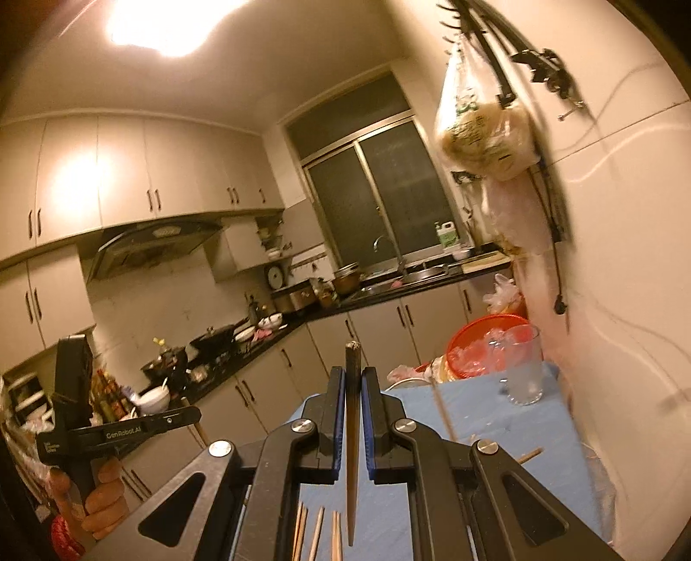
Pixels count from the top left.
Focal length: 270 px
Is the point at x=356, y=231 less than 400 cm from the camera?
Yep

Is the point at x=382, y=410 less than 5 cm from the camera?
Nope

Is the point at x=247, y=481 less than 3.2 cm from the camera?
Nope

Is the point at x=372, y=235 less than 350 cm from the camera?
Yep

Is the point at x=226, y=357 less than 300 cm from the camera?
Yep

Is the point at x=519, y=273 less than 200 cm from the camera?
Yep

